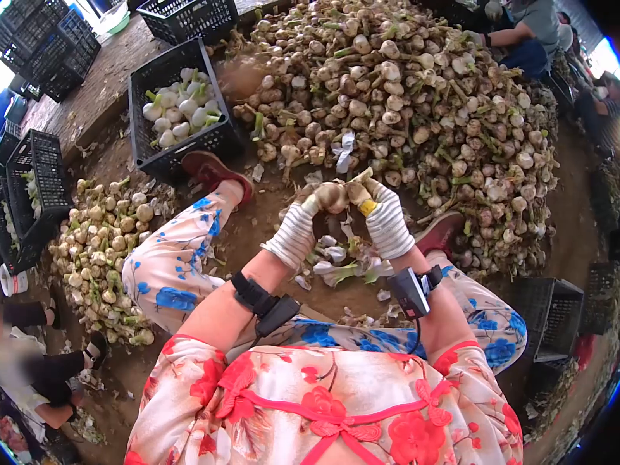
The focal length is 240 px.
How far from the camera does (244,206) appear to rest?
0.69 metres

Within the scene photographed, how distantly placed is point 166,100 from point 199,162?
0.29 metres

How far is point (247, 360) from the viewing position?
23.0 centimetres

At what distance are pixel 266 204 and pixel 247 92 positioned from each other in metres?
0.43

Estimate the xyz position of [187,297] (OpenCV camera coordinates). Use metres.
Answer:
(-0.195, 0.107, 0.337)

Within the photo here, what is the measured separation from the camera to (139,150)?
516 mm

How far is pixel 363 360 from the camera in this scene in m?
0.24

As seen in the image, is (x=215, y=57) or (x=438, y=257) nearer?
(x=438, y=257)

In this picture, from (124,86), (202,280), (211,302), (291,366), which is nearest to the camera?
(291,366)

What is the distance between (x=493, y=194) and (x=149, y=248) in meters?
0.82

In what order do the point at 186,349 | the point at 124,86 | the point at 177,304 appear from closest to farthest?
the point at 186,349
the point at 177,304
the point at 124,86

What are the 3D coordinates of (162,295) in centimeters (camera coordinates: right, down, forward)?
(-23.3, 10.4, 31.8)

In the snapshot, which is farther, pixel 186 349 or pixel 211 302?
pixel 211 302

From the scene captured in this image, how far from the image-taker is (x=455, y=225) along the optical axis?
2.088 feet

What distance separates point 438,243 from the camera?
0.60m

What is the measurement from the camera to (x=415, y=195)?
0.71 m

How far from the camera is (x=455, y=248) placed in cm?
64.9

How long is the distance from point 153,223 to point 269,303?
1.939 ft

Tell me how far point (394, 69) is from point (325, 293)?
25.78 inches

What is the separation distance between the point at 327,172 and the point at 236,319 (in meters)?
0.54

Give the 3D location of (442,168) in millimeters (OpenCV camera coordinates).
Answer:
(417, -194, 644)

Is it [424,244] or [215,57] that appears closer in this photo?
[424,244]

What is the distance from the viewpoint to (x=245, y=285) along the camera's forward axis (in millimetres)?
303
